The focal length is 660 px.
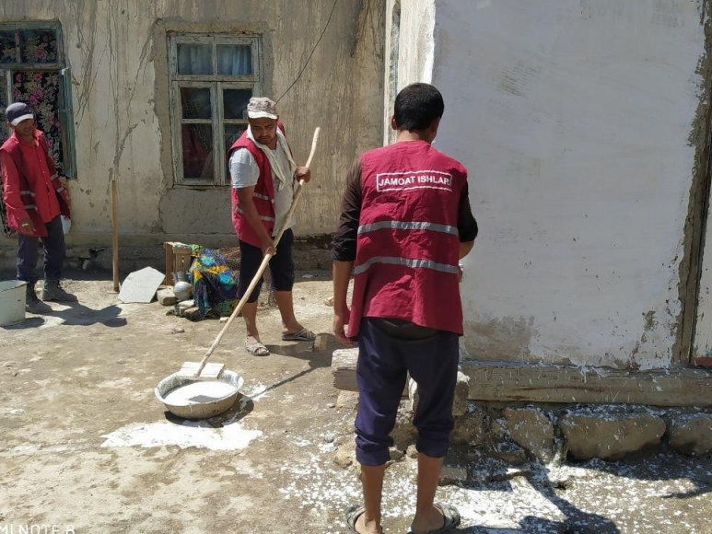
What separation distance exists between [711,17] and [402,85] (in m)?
2.06

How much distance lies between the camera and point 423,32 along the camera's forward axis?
343cm

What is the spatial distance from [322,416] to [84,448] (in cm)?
131

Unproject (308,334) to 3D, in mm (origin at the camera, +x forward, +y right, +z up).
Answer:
(5165, -374, -525)

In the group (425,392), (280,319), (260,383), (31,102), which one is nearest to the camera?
(425,392)

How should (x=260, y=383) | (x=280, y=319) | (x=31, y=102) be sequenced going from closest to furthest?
(x=260, y=383) → (x=280, y=319) → (x=31, y=102)

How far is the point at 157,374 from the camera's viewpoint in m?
4.61

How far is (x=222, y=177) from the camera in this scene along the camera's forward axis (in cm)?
703

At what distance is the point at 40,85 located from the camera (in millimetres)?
7030

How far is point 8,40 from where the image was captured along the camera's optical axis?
6.96 m

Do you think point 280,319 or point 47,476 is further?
point 280,319

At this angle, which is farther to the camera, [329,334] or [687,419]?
[329,334]

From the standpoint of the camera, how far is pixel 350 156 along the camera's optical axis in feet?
22.9

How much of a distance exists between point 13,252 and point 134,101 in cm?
216

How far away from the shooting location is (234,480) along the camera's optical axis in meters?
3.30

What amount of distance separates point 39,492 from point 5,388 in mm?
1445

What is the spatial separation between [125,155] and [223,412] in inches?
160

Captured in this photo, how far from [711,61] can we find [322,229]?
14.8 ft

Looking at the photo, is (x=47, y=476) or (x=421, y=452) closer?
(x=421, y=452)

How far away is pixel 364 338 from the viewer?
2635mm

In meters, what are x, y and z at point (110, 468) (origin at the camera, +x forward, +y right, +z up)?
(3.41, -1.25, -1.02)

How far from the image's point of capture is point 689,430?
3.44m

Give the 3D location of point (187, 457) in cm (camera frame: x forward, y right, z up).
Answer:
(351, -88, -100)
